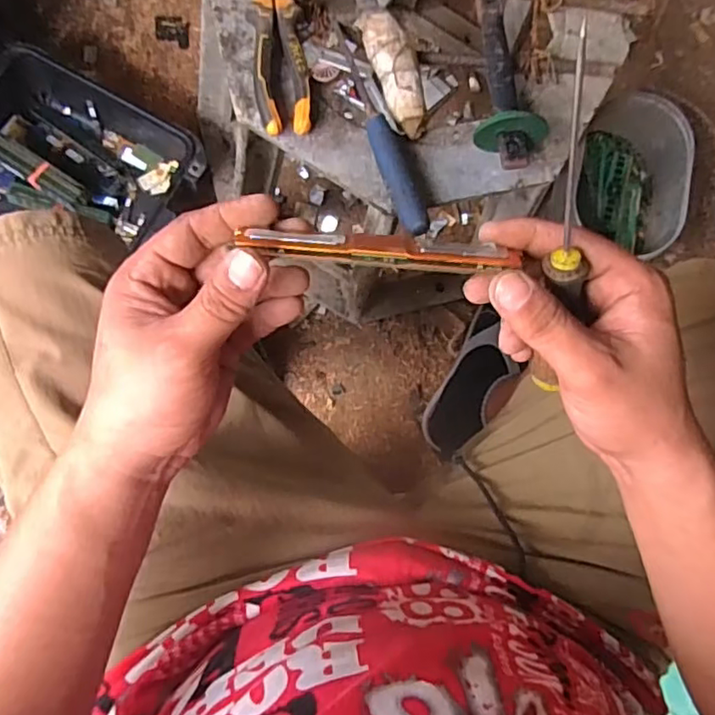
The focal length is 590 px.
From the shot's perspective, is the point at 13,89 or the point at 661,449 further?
the point at 13,89

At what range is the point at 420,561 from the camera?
1.208ft

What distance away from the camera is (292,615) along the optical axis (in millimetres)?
342

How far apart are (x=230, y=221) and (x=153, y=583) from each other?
23.9 centimetres

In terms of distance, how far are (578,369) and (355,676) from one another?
0.579ft

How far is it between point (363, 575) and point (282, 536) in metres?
0.07

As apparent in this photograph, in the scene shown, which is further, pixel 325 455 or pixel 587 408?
pixel 325 455

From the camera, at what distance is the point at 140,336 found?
260 mm

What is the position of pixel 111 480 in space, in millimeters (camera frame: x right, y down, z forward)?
(-107, 53, 268)

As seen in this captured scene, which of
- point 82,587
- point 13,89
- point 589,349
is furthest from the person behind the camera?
point 13,89

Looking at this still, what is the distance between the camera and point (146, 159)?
2.829 feet

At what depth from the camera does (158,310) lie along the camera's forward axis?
268mm

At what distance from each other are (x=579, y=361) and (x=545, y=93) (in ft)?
1.37

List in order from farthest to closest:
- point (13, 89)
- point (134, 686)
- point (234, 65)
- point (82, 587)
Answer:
point (13, 89) → point (234, 65) → point (134, 686) → point (82, 587)

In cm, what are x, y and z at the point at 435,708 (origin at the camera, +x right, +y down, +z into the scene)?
(3.5, 15.6, 27.3)

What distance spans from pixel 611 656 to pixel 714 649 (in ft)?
0.35

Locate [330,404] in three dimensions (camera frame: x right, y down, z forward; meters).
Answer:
(-0.039, 0.066, 0.876)

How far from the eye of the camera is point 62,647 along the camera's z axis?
0.921 ft

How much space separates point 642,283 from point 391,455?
656 millimetres

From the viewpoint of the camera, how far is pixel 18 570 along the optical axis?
268mm

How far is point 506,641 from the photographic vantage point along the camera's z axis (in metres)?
0.32

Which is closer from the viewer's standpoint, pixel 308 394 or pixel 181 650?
pixel 181 650

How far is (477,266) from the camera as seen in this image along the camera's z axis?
0.836ft
